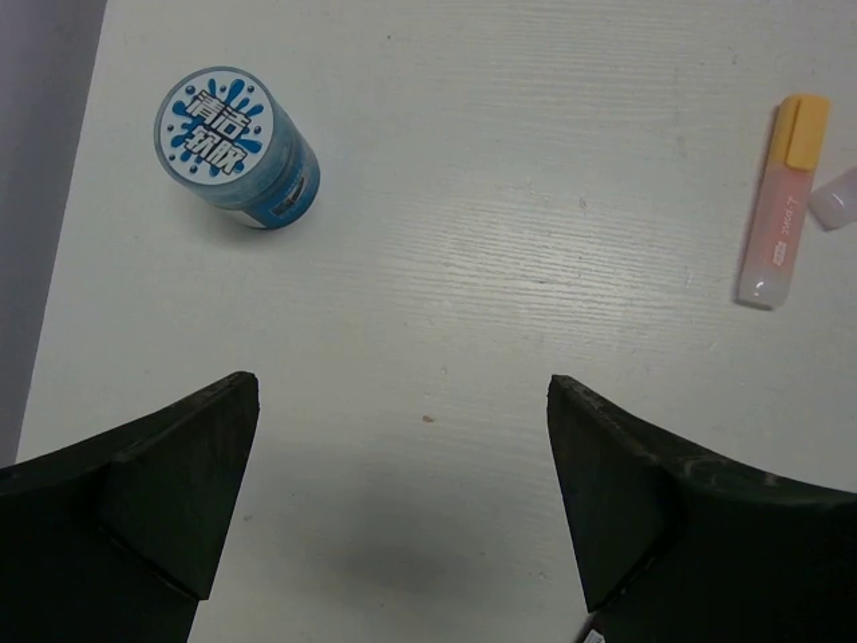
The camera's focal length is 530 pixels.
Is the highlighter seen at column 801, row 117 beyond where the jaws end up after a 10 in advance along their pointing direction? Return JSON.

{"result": false}

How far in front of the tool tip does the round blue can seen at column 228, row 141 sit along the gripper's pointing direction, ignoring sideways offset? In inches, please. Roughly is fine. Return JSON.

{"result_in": 6}

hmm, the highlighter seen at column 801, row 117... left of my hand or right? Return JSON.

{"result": "right"}

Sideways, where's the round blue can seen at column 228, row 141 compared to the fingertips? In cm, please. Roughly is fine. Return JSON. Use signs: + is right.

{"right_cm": -9}

